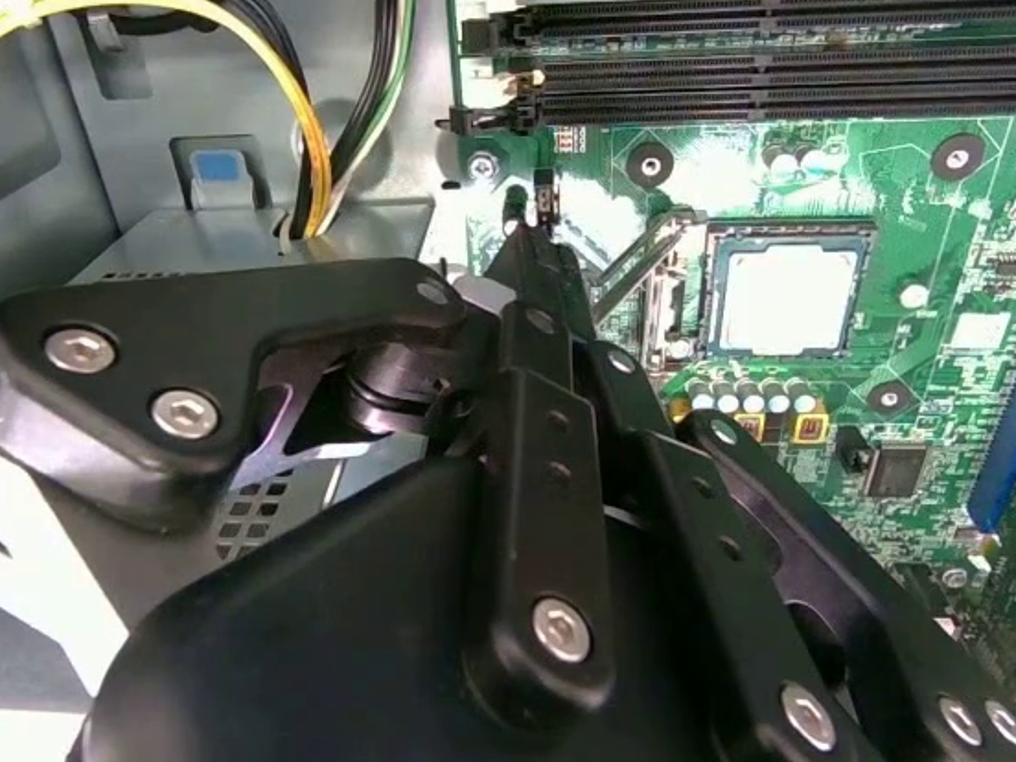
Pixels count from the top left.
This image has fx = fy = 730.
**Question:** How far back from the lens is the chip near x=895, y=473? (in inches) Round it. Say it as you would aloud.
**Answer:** nine inches

